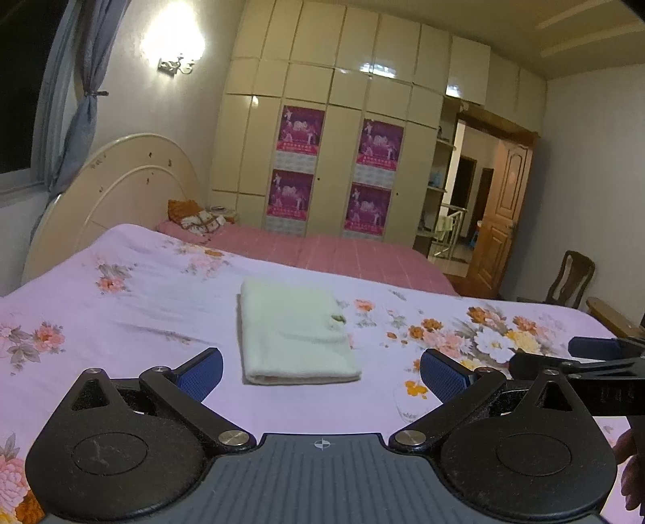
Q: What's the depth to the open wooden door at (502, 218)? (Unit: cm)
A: 314.9
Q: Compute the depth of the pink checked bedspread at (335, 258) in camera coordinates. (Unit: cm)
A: 192.2
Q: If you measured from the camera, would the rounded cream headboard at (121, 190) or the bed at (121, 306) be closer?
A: bed
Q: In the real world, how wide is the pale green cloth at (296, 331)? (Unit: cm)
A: 19.0
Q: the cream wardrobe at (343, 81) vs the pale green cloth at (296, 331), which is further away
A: cream wardrobe
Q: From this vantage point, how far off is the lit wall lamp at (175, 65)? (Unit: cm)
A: 138.3
